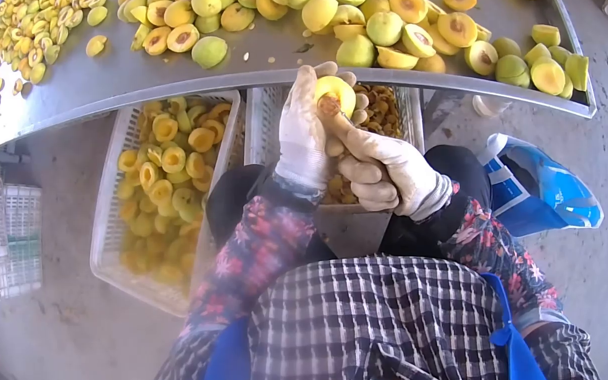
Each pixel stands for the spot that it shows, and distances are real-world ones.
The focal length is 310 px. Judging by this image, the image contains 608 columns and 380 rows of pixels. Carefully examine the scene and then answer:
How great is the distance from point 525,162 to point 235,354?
2.218 feet

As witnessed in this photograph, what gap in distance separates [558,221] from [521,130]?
15.51 inches

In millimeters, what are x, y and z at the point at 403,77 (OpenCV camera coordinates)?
(137, -158, 389)

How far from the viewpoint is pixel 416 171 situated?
1.039 ft

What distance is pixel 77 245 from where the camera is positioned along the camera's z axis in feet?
3.313

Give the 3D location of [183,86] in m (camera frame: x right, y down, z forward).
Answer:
(-0.189, -0.169, 0.442)

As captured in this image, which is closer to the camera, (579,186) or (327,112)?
(327,112)

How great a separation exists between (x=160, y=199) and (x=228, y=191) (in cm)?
28.2

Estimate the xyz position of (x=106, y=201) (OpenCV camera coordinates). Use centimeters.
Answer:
(-51.5, 1.6, 68.5)

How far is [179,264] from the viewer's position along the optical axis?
2.317ft

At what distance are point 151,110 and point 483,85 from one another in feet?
2.409

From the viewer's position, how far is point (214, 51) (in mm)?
462

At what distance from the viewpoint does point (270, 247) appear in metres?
0.334

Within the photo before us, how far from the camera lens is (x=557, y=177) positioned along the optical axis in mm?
550

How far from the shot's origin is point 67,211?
101.3cm

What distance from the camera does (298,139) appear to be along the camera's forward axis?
319 millimetres

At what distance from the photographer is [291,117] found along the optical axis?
31.7 cm

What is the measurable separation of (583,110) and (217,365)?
0.611 metres

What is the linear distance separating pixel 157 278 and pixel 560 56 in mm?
1018
